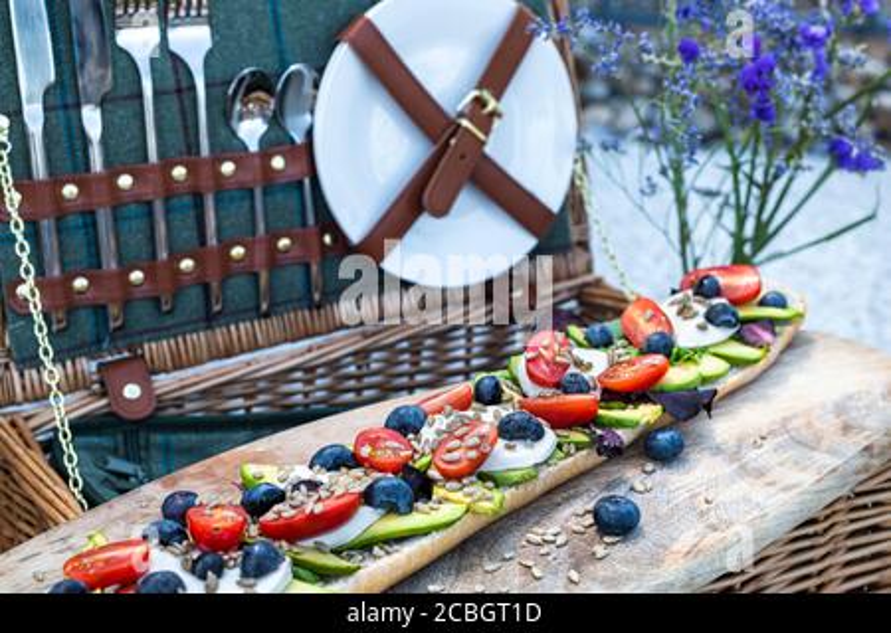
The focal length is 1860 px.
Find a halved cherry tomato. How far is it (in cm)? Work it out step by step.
Location: (311, 519)
Opposite edges: (262, 533), (361, 503)
Size in pixels = sqrt((361 - 262)**2 + (533 - 503)**2) = 103 px
Real size ~ 3.6 cm
Depth = focal length * real size / size in pixels = 1860 * 3.6 / 103 = 65.0 cm
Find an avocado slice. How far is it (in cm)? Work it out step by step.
Location: (406, 525)
Opposite edges: (337, 548), (466, 509)
Size in pixels = sqrt((466 - 337)**2 + (548 - 509)**2) = 135 px
Real size ~ 4.8 cm
Depth = focal length * real size / size in pixels = 1860 * 4.8 / 135 = 66.1 cm
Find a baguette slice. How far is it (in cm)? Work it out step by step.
Location: (539, 487)
Opposite edges: (333, 590), (800, 325)
Size in pixels = sqrt((800 - 333)**2 + (590 - 325)**2) = 537 px
Real size ~ 19.3 cm
Depth = focal length * real size / size in pixels = 1860 * 19.3 / 537 = 66.8 cm
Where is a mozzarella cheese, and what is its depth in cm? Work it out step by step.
Location: (693, 321)
Opposite edges: (668, 299), (723, 341)
Size in pixels = sqrt((723 - 668)**2 + (341 - 299)**2) = 69 px
Real size ~ 3.0 cm
Depth = focal length * real size / size in pixels = 1860 * 3.0 / 69 = 80.9 cm
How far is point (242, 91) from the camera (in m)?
0.827
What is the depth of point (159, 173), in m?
0.812
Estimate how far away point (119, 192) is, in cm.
80.4
